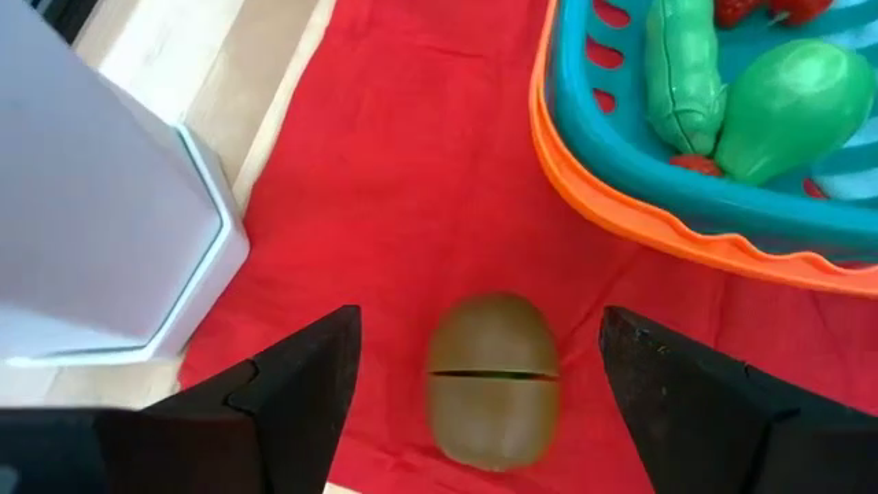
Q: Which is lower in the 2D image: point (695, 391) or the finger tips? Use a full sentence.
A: Point (695, 391) is lower in the 2D image.
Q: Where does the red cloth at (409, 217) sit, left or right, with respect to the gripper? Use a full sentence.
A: Relative to the gripper, the red cloth is on the left.
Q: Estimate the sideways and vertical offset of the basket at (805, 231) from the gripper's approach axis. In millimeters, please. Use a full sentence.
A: In the gripper's own frame, pointing the fingers straight at the basket at (805, 231) calls for a shift of 84 millimeters right and 22 millimeters up.
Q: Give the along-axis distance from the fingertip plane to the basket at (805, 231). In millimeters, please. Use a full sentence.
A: Moving straight along its axis, the tool tip reaches the level of the basket after 13 millimeters.
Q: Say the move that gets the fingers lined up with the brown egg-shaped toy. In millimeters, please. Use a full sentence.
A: For the TCP to aim directly at the brown egg-shaped toy, the required in-plane correction is 6 millimeters right and 32 millimeters down.
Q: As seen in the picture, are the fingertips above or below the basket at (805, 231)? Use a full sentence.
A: In the picture, the fingertips are below the basket at (805, 231).
